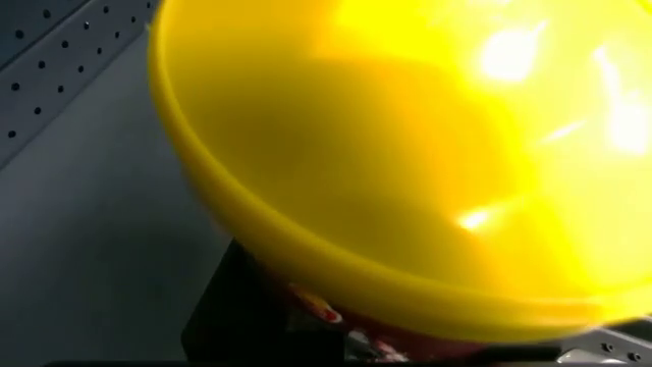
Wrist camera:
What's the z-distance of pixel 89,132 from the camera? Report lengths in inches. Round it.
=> 10 in.
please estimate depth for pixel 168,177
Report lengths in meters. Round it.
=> 0.25 m.
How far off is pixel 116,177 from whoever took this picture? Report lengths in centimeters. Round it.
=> 24 cm.
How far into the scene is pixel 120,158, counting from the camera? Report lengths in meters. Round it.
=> 0.25 m.
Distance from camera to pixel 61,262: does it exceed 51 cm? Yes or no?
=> No.
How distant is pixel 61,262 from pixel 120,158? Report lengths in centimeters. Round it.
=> 8 cm.
